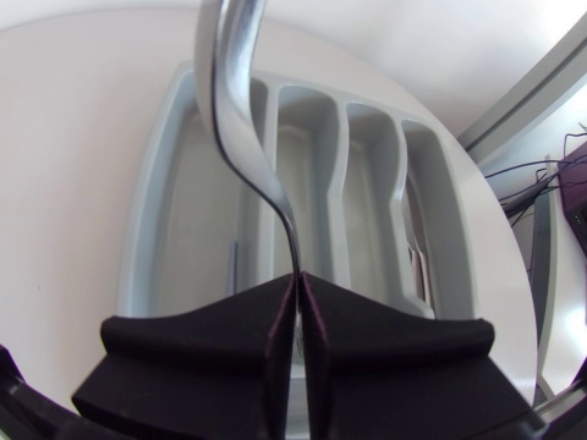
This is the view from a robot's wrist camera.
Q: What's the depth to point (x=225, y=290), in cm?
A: I'd say 20.0 cm.
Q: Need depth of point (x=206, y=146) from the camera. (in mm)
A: Estimated at 242 mm.
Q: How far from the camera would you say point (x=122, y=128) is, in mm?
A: Somewhere near 223 mm.
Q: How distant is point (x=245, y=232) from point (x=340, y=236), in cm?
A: Around 7.6 cm, point to point.
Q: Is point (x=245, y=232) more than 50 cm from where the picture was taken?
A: No.
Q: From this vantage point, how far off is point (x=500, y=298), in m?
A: Maybe 0.289 m.
